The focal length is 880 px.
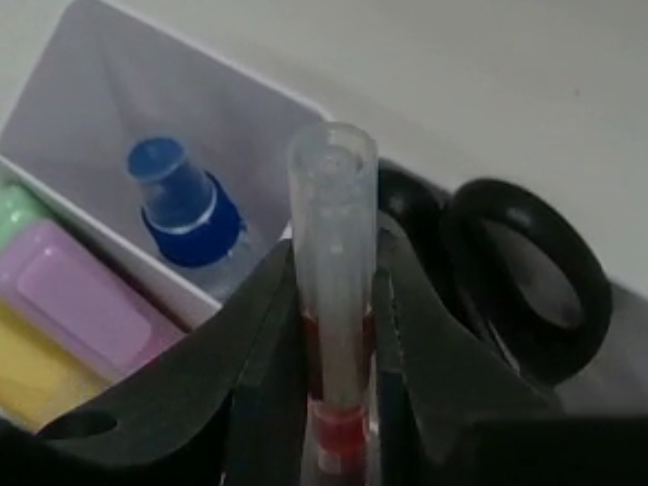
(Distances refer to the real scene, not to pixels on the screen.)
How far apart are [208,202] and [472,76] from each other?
17.7 cm

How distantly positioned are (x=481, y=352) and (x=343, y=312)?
38 mm

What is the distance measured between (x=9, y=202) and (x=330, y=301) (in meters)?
0.143

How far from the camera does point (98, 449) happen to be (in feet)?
0.220

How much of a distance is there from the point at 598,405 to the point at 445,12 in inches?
9.01

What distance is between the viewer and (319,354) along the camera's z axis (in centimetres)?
13.7

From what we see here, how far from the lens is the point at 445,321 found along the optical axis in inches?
4.13

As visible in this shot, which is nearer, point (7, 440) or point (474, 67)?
point (7, 440)

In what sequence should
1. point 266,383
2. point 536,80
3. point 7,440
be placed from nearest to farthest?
point 7,440 → point 266,383 → point 536,80

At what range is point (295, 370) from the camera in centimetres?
12.6

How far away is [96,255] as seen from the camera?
24.4 cm

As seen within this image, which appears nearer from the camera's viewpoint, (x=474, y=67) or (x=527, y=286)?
(x=527, y=286)

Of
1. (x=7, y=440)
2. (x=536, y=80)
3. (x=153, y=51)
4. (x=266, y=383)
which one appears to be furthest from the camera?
(x=536, y=80)

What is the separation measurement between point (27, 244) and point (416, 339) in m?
0.158

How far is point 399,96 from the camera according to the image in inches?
14.37

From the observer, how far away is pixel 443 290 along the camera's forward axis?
19.2 cm

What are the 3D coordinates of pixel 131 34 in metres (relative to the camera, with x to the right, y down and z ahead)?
(-0.052, -0.057, 0.235)

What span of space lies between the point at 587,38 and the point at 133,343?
0.755 ft

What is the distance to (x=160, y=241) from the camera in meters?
0.227

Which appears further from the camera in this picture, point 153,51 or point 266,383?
point 153,51

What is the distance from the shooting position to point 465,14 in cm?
37.9

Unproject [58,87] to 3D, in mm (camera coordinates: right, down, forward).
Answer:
(-75, -44, 249)

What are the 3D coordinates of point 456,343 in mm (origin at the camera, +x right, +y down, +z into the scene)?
(15, 11, 97)
